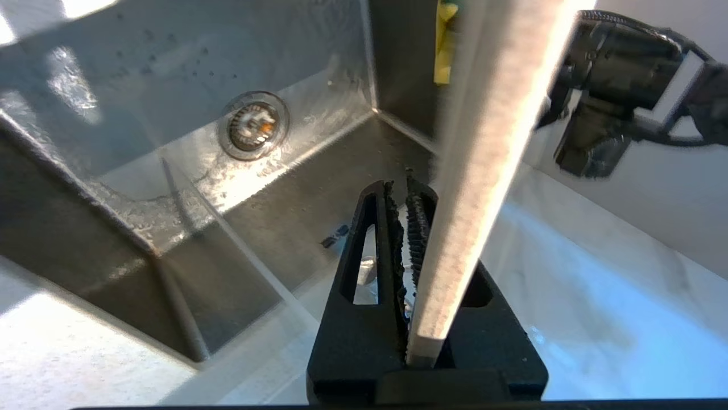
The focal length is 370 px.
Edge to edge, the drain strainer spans 4.7 inches.
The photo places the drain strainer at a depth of 22.5 inches.
